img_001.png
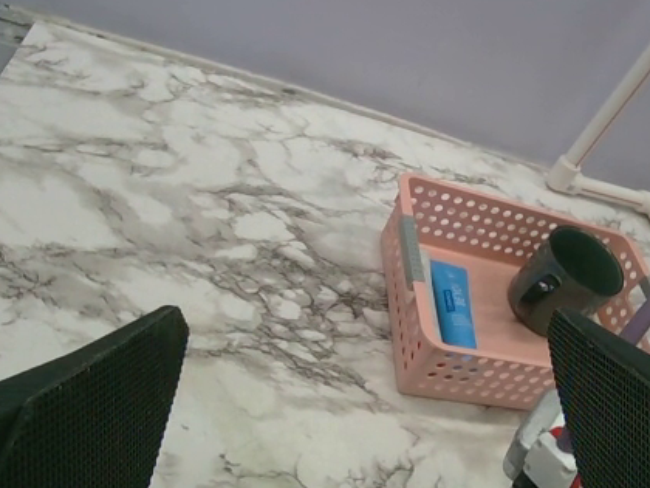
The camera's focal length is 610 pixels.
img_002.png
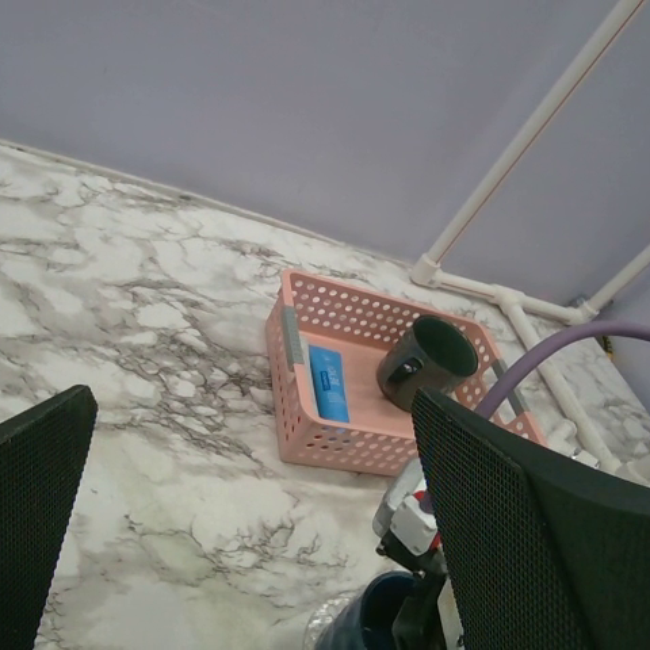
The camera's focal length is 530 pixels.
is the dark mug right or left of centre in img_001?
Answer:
right
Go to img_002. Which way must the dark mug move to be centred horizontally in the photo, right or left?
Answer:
left
